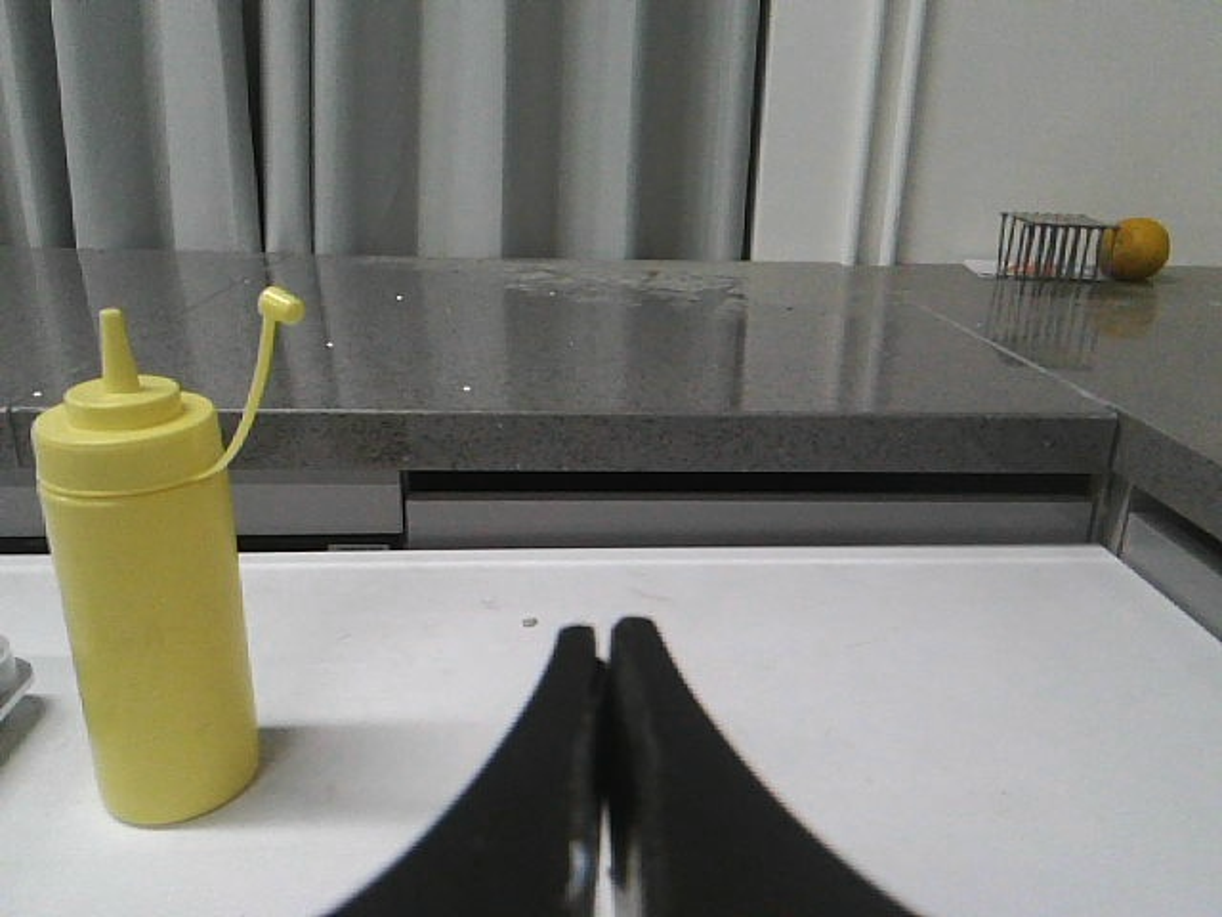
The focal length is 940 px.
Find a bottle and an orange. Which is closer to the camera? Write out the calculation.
Bottle: pixel (144, 614), depth ≈ 34.0 cm
Orange: pixel (1140, 247), depth ≈ 110.1 cm
Depths: 34.0 < 110.1
Closer: bottle
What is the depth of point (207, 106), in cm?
108.8
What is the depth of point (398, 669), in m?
0.482
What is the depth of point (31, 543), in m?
0.599
